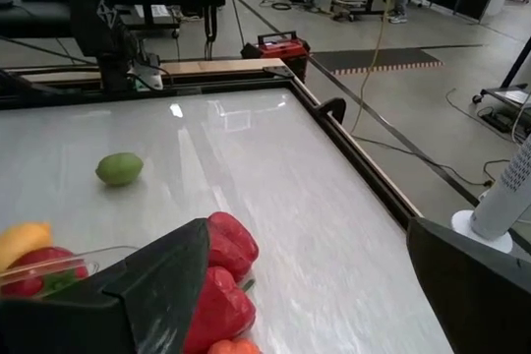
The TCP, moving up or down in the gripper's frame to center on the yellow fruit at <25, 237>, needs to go 0.117 metres down.
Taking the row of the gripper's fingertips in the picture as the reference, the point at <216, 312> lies below it.
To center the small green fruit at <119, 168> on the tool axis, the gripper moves 0.238 metres left and 0.091 metres down.
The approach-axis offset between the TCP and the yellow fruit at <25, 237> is 0.191 metres.
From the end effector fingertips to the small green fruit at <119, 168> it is 0.424 metres.
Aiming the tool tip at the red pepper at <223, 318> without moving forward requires 0.058 metres left and 0.156 metres down.
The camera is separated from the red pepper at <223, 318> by 0.280 metres.
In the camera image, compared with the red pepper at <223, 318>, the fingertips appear higher.
